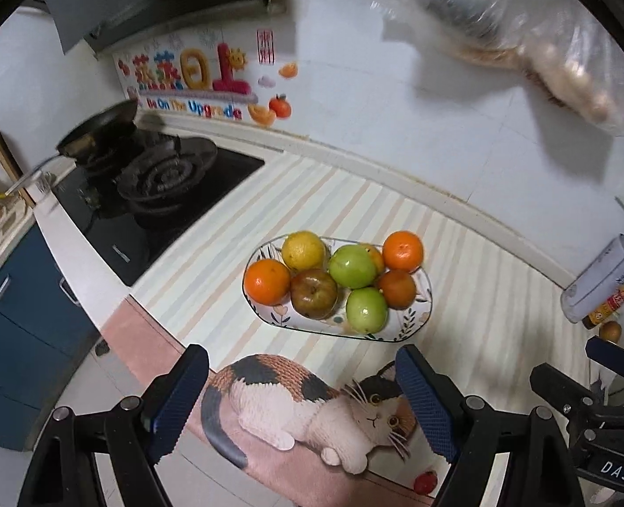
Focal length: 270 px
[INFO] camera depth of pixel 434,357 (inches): 13.5
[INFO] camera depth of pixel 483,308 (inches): 15.3
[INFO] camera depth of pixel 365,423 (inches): 11.4
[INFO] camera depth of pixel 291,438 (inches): 10.9
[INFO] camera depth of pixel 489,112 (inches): 13.0
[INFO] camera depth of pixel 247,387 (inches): 12.4
